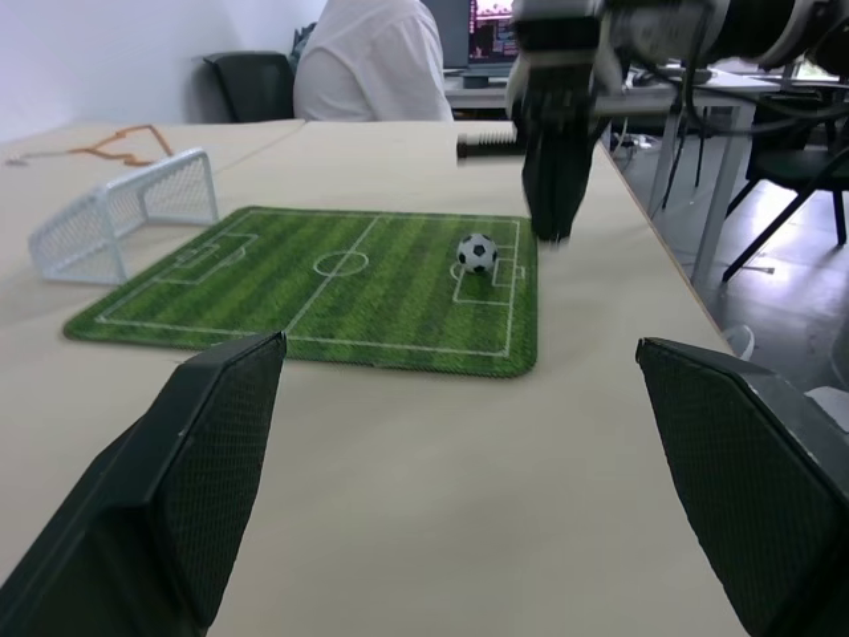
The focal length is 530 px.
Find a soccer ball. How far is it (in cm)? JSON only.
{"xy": [475, 251], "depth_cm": 30.1}
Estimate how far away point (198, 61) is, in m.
1.04
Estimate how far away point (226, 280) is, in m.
0.30
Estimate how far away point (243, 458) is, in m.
0.08
